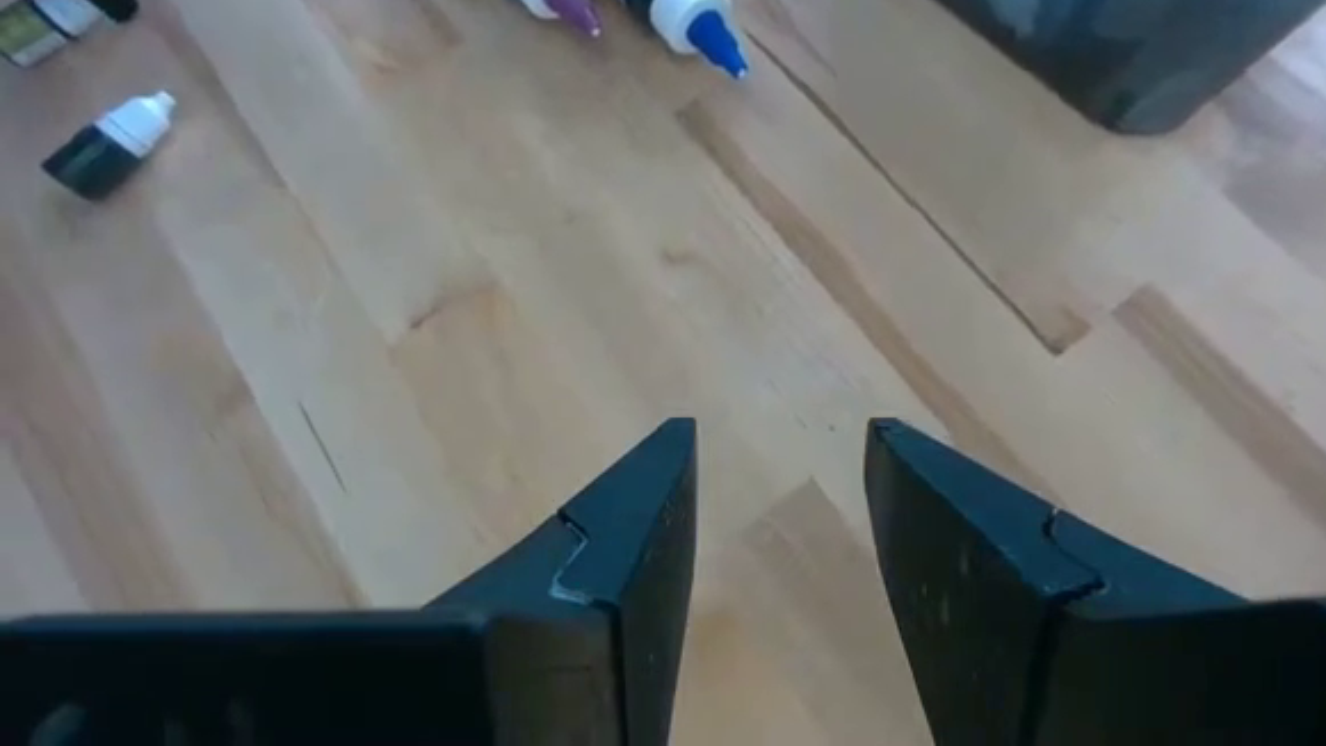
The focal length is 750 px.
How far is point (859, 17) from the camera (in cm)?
29.0
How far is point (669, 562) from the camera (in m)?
0.079
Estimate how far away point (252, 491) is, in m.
0.245
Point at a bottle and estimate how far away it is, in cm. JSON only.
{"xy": [94, 163], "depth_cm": 27.0}
